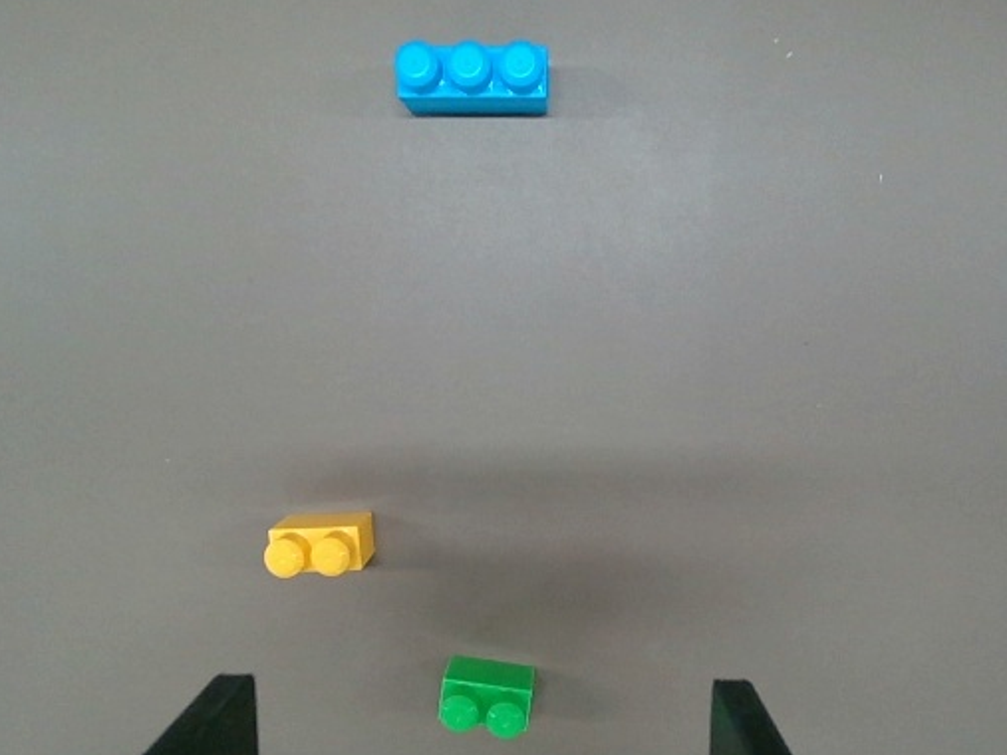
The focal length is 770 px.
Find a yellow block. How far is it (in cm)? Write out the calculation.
Location: (328, 545)
Edge pixels: (266, 547), (371, 542)
Span in pixels = √((371 − 266)² + (547 − 542)²) = 105 px
Physical span ≈ 6.9 cm
Distance from the camera = focal length × physical span ÷ span in pixels = 770 × 6.9 ÷ 105 = 50.6 cm
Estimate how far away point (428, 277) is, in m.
0.532
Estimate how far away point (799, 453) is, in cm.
54.0
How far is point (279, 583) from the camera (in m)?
0.565
